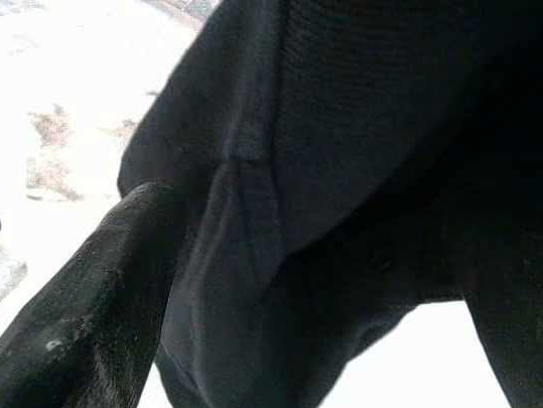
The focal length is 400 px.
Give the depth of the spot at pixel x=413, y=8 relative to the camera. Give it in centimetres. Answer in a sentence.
The camera is separated from the spot at pixel x=413, y=8 by 6.0 centimetres.

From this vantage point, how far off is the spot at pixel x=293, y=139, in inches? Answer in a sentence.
Seen from the camera, the spot at pixel x=293, y=139 lies at a depth of 3.2 inches.

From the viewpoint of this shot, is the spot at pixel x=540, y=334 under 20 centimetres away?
yes

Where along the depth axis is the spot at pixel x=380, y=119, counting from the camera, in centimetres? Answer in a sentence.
From the viewpoint of this photo, the spot at pixel x=380, y=119 is 7.6 centimetres away.

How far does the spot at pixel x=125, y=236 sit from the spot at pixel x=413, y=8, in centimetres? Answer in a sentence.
Between the spot at pixel x=413, y=8 and the spot at pixel x=125, y=236, the distance is 6.0 centimetres.

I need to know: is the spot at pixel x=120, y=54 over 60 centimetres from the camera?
yes

